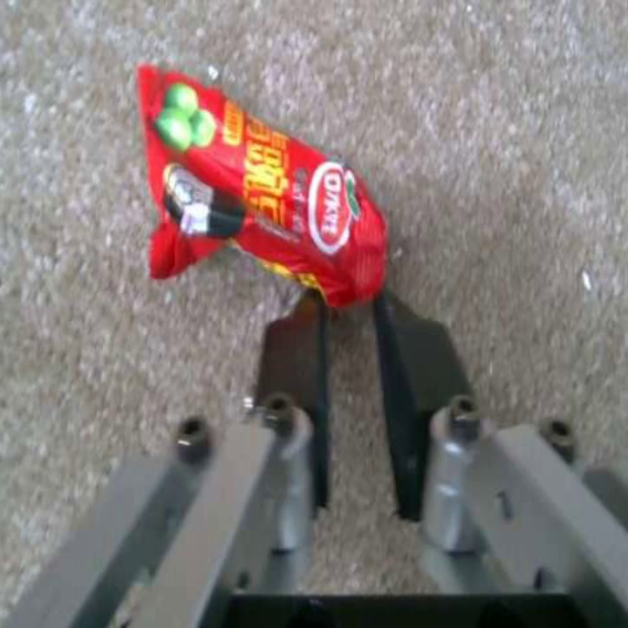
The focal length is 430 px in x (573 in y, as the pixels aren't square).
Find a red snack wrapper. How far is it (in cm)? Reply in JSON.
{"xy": [232, 180], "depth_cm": 10.2}
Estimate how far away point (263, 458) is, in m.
0.070
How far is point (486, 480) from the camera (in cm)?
7.4
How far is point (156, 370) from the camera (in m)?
0.121
